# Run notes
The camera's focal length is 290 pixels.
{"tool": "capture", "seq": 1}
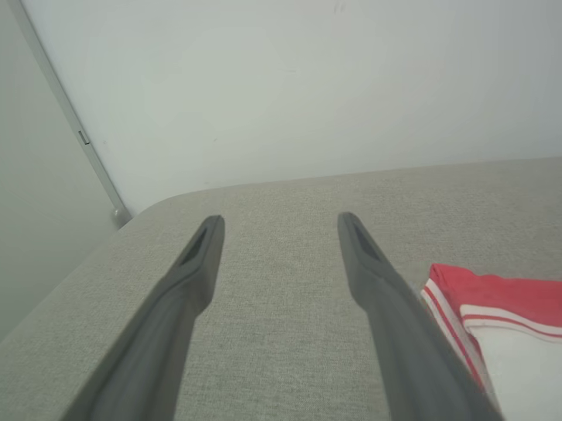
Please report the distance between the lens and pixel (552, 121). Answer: Approx. 51.9cm
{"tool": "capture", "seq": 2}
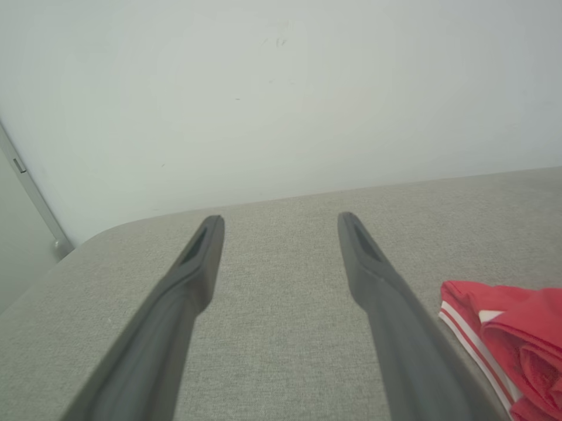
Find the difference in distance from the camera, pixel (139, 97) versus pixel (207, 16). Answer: Approx. 8.4cm
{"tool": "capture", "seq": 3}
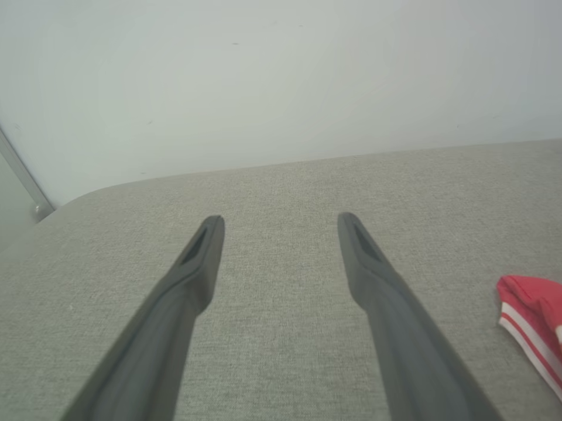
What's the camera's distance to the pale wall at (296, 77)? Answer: Approx. 52.5cm
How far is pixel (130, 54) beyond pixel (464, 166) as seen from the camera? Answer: Approx. 19.8cm
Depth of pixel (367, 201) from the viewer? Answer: Approx. 29.7cm
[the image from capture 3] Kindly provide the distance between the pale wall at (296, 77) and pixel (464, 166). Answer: Approx. 33.7cm
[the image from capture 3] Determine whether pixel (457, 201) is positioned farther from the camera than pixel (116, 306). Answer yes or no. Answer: Yes
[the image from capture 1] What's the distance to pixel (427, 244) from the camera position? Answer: Approx. 27.8cm
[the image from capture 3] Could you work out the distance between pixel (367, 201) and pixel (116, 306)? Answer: Approx. 24.8cm
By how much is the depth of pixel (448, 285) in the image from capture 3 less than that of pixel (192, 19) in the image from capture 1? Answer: 37.1cm
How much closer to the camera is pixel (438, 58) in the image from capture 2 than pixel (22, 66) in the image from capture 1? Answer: 8.1cm
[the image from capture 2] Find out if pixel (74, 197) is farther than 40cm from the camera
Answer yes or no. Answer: Yes
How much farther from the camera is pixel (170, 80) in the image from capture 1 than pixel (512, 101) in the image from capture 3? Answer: 13.6cm
